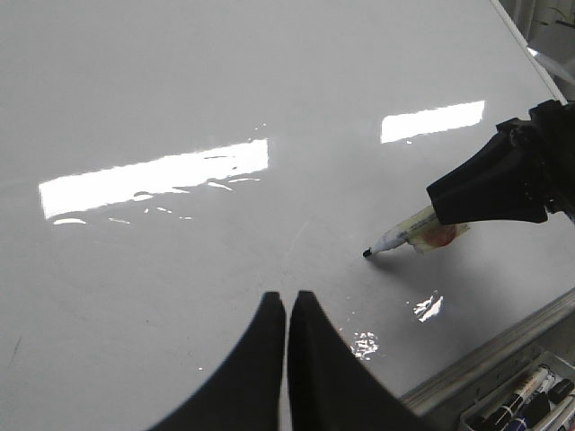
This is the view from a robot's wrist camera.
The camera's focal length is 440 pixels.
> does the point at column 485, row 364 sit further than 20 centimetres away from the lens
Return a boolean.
True
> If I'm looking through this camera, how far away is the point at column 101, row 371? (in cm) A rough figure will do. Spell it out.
Twenty-five centimetres
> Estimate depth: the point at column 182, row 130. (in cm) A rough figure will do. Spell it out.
Thirty-four centimetres
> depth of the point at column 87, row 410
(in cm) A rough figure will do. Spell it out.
Twenty-four centimetres
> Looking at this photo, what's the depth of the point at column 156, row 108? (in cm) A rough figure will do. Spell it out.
Thirty-three centimetres
